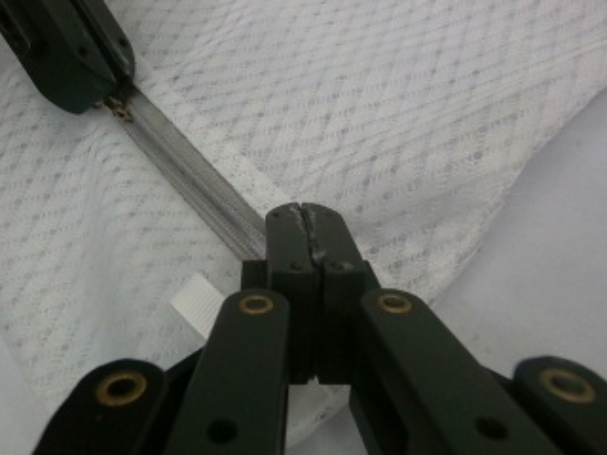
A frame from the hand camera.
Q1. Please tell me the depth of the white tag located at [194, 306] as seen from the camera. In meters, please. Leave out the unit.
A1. 0.081

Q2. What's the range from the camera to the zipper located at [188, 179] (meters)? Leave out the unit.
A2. 0.116

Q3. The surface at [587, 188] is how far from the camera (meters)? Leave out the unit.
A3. 0.114

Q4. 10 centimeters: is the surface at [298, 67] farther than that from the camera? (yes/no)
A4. yes

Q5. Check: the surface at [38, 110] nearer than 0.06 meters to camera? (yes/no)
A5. no

